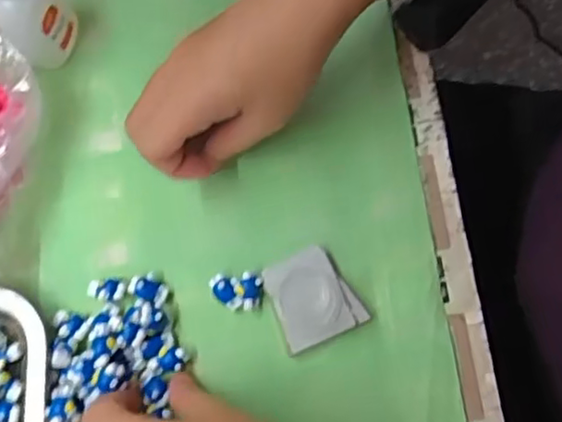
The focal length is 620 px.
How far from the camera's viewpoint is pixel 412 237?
1.191ft

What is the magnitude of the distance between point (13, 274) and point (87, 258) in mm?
42

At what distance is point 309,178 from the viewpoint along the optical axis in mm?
370

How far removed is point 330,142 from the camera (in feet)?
1.232

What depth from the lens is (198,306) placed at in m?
0.365

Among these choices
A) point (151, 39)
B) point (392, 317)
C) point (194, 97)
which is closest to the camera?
point (194, 97)

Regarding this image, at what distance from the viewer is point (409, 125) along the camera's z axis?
1.245 ft

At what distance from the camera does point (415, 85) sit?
0.384 metres

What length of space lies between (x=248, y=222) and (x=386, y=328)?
10.1 cm

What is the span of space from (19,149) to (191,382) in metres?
0.164

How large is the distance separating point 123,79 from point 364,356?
0.748 ft

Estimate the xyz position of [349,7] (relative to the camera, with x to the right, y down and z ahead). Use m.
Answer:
(0.035, -0.103, 0.316)

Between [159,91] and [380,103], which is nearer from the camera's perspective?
[159,91]

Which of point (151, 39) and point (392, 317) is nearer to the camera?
point (392, 317)

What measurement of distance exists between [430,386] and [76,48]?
0.985 feet

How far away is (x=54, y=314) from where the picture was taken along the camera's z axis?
1.202 ft

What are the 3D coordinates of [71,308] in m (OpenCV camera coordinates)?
(-0.123, 0.057, 0.370)

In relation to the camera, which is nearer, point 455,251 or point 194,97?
point 194,97

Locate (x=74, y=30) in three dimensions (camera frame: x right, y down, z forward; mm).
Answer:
(-132, -115, 401)

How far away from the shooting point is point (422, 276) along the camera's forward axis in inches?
14.07

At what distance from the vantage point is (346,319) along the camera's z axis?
0.347m

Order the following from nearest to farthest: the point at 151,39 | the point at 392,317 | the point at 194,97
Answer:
the point at 194,97, the point at 392,317, the point at 151,39

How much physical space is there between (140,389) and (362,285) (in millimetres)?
137
